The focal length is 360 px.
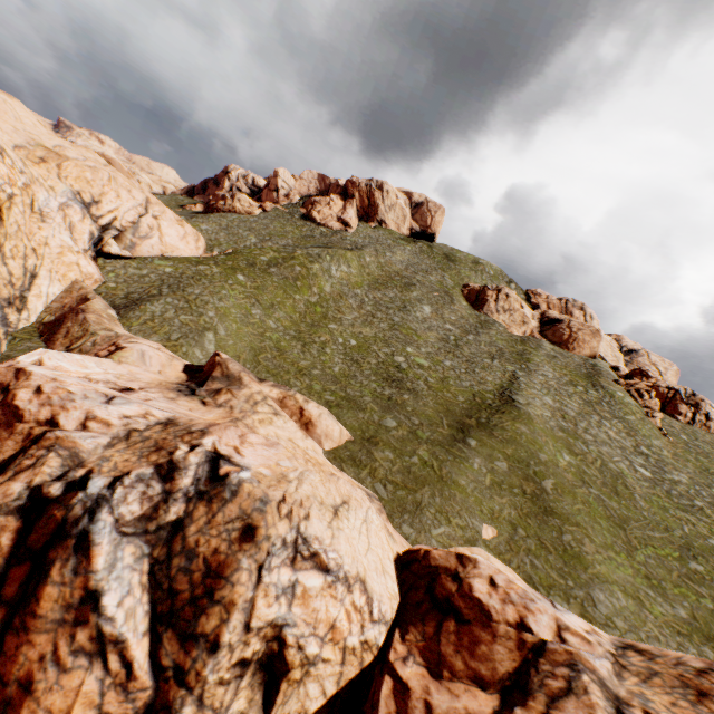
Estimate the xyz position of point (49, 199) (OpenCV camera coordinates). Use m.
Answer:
(-24.68, -12.68, 28.67)

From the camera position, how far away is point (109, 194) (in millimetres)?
33719

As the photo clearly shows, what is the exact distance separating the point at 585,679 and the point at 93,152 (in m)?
52.0

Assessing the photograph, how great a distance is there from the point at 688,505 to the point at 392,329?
32475 millimetres

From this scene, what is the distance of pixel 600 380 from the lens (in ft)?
156

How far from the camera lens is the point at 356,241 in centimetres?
7481

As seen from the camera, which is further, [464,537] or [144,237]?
[144,237]

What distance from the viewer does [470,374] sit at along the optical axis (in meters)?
41.0

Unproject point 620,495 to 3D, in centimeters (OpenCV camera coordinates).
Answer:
(2030, 1069, 2747)

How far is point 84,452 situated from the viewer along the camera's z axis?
1155cm

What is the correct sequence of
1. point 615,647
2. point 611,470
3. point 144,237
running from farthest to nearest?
point 144,237
point 611,470
point 615,647

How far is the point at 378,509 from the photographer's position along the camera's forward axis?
1933 centimetres

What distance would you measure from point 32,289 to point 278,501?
89.5ft

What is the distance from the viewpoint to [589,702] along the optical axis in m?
8.84

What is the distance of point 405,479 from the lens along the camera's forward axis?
22375 mm

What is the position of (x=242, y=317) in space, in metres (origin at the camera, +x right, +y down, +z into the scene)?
(-11.09, -3.84, 34.62)

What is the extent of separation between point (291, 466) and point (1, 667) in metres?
8.40

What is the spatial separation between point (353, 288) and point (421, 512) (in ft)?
124

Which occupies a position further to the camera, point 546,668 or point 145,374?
point 145,374

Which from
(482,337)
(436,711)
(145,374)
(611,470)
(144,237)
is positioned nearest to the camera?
(436,711)

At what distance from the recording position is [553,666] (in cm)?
976

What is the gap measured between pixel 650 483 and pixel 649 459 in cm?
528

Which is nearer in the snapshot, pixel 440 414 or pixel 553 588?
pixel 553 588
